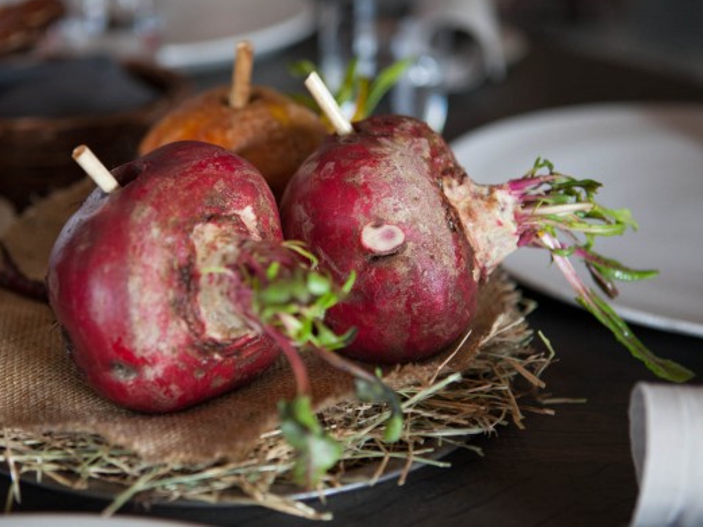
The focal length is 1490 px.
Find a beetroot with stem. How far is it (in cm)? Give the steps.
Position in the image: (439, 237)
Endpoints: (281, 205), (649, 274)
Size in the image = sqrt((649 - 281)^2 + (274 - 205)^2) = 374 px
True size ≈ 15.8 cm
Depth = focal length * true size / size in the image = 1490 * 15.8 / 374 = 62.9 cm
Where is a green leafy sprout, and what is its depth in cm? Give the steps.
Position in the image: (296, 330)
Endpoints: (279, 247), (336, 462)
Size in the image = sqrt((336 - 279)^2 + (462 - 247)^2) = 222 px
True size ≈ 8.2 cm
Depth = focal length * true size / size in the image = 1490 * 8.2 / 222 = 55.0 cm
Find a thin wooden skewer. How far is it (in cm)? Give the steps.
Position in the image: (242, 76)
Endpoints: (238, 108), (246, 41)
Size in the image = sqrt((246 - 238)^2 + (108 - 41)^2) = 67 px
True size ≈ 3.3 cm
Depth = focal length * true size / size in the image = 1490 * 3.3 / 67 = 73.4 cm
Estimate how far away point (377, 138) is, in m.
0.639
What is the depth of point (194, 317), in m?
0.581
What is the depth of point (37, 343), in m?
0.662
